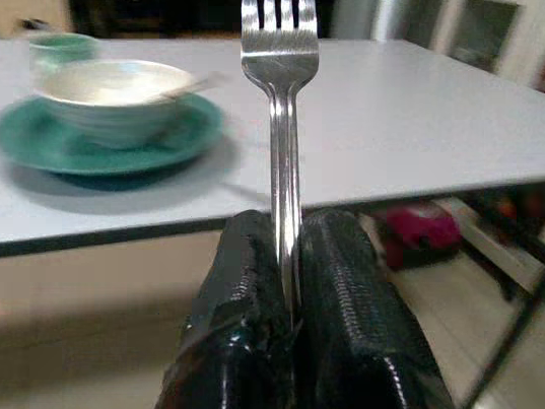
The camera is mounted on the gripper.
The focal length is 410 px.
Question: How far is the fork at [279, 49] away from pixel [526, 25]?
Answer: 125.2cm

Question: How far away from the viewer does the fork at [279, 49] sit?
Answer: 12.4cm

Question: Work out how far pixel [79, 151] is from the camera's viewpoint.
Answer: 39.7cm

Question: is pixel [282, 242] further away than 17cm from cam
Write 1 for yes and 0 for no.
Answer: 0

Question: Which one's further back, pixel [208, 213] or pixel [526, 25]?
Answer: pixel [526, 25]

